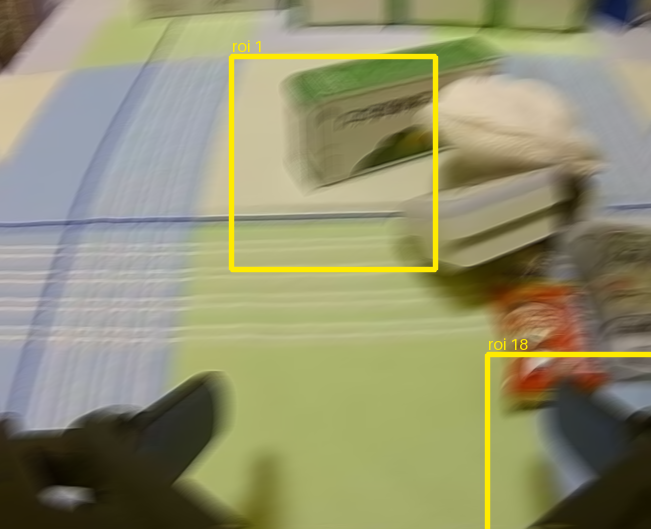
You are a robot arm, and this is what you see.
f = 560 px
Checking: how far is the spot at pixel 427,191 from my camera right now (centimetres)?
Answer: 30 centimeters.
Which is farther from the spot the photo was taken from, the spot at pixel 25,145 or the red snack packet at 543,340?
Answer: The spot at pixel 25,145, I'd say.
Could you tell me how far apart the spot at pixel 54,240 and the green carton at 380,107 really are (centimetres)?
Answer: They're about 19 centimeters apart.
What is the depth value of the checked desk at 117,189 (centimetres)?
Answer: The checked desk at 117,189 sits about 30 centimeters away.
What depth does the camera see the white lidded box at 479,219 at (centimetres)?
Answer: About 22 centimeters.
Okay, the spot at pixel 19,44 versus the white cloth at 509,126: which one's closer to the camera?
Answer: The white cloth at 509,126, it seems.
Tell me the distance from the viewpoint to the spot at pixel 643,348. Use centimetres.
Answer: Around 20 centimeters.
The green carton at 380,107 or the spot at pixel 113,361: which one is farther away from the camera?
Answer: The green carton at 380,107, I'd say.
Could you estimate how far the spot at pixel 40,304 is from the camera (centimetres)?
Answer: Roughly 25 centimeters from the viewpoint.
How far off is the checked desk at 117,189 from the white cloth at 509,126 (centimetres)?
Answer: roughly 21 centimeters
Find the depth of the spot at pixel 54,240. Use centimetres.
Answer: It's roughly 28 centimeters from the lens.
